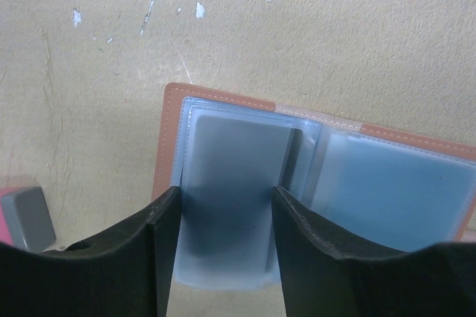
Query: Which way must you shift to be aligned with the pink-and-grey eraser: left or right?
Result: Left.
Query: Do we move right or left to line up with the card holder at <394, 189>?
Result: Right.
